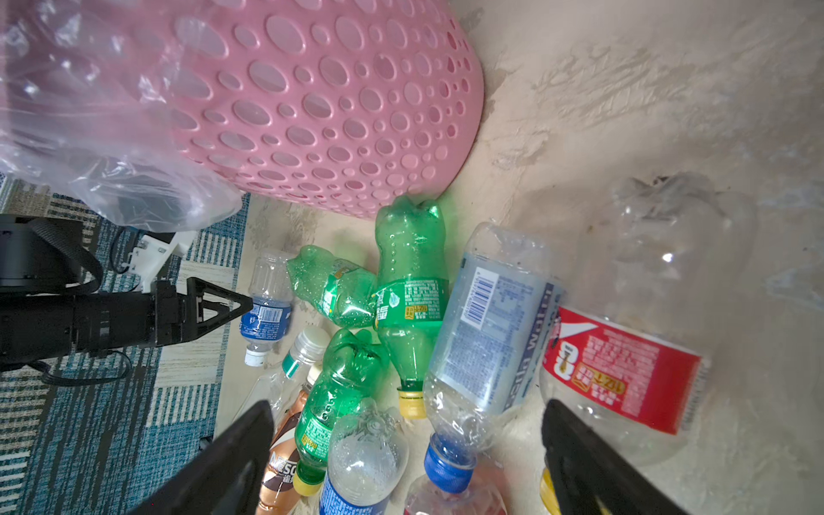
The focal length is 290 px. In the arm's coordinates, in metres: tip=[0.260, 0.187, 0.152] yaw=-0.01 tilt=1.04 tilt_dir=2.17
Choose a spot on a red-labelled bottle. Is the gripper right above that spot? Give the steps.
Red-labelled bottle: pixel (623, 370)
Spot straight below the gripper: (551, 386)
Gap right in the picture ~ 0.051 m
Gap up in the picture ~ 0.013 m
Picture right, in the arm's axes = (cos(yaw), sin(yaw)) = (cos(-0.01), sin(-0.01)) = (1.000, -0.010)
Picture up, in the arm's axes = (-sin(yaw), cos(yaw)) = (0.010, 1.000)
Move = gap right * picture right + gap up * picture up = 0.051 * (1.000, -0.010) + 0.013 * (0.010, 1.000) = (0.051, 0.012) m
Target = tip + move = (0.260, 0.187) + (0.051, 0.012) = (0.311, 0.199) m
Distance to move = sqrt(0.051**2 + 0.012**2) = 0.052 m
Lined up (within 0.02 m)? 0.052 >= 0.02, so no
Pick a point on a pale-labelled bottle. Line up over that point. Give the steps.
Pale-labelled bottle: pixel (491, 329)
Spot straight below the gripper: (551, 386)
Gap right in the picture ~ -0.010 m
Gap up in the picture ~ 0.032 m
Picture right, in the arm's axes = (cos(yaw), sin(yaw)) = (cos(-0.01), sin(-0.01)) = (1.000, -0.010)
Picture up, in the arm's axes = (-sin(yaw), cos(yaw)) = (0.010, 1.000)
Move = gap right * picture right + gap up * picture up = -0.010 * (1.000, -0.010) + 0.032 * (0.010, 1.000) = (-0.010, 0.032) m
Target = tip + move = (0.260, 0.187) + (-0.010, 0.032) = (0.250, 0.219) m
Distance to move = sqrt((-0.010)**2 + 0.032**2) = 0.034 m
Lined up already (within 0.02 m)? 0.034 >= 0.02, so no
